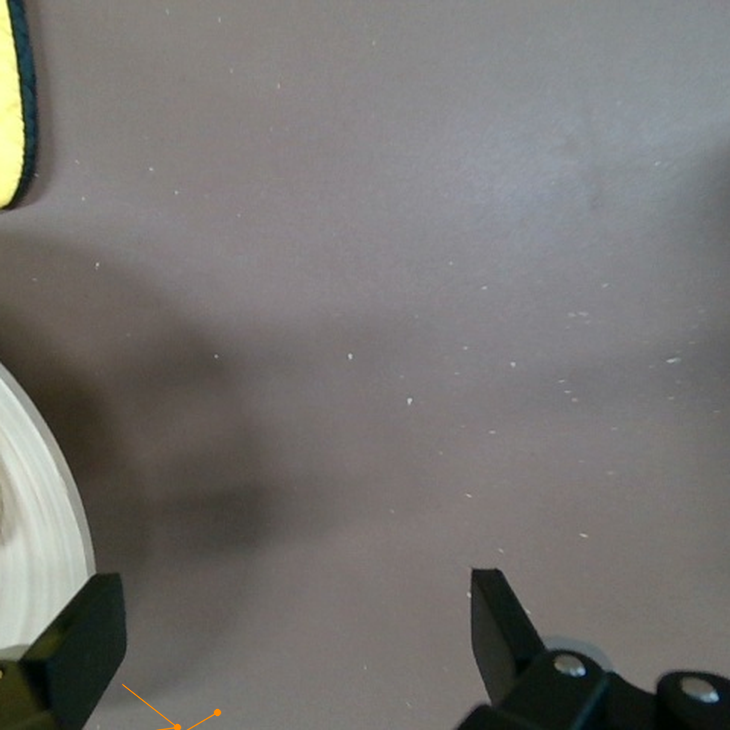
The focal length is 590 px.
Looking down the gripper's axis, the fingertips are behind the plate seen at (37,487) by 12.5 centimetres.
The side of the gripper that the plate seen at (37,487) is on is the left.
